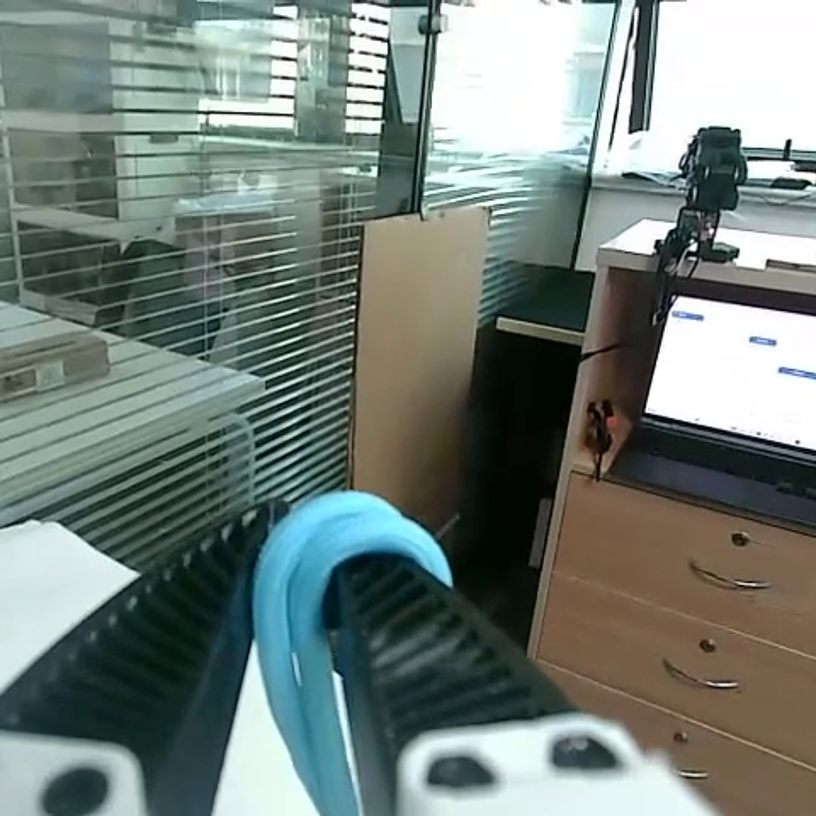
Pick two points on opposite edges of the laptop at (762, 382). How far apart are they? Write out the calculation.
Real size ≈ 33.6 cm
Opposite edges: (736, 507), (778, 308)
Size in the image = sqrt((778 - 736)^2 + (507 - 308)^2) = 203 px
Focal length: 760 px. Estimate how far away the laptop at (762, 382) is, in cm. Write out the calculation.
Depth = focal length * real size / size in the image = 760 * 33.6 / 203 = 125.8 cm
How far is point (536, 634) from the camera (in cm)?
137.8
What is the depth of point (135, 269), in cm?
87.5
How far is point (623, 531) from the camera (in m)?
1.239
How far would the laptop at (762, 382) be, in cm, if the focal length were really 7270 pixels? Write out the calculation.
Depth = focal length * real size / size in the image = 7270 * 33.6 / 203 = 1203.3 cm
